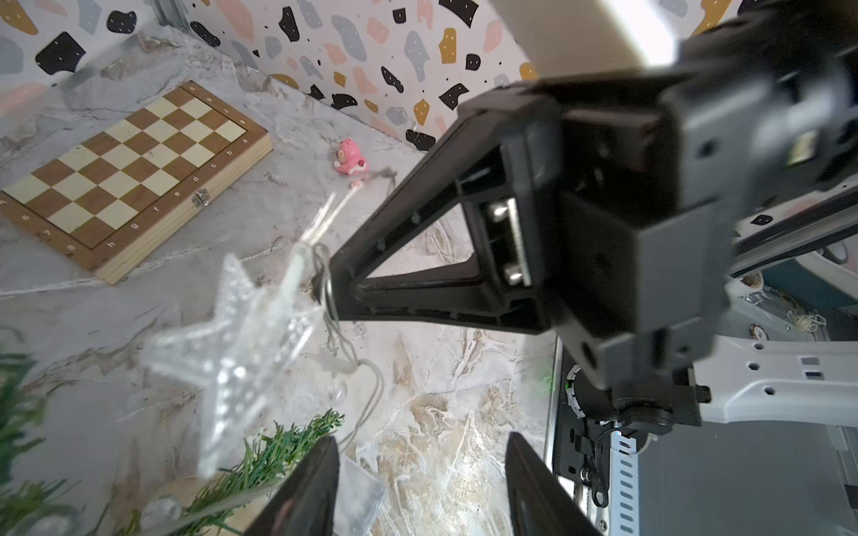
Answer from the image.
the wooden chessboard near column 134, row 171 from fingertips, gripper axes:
Left: 32 cm / up: 4 cm / forward: 29 cm
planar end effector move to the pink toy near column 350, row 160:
Left: 10 cm / up: 4 cm
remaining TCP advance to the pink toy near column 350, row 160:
39 cm
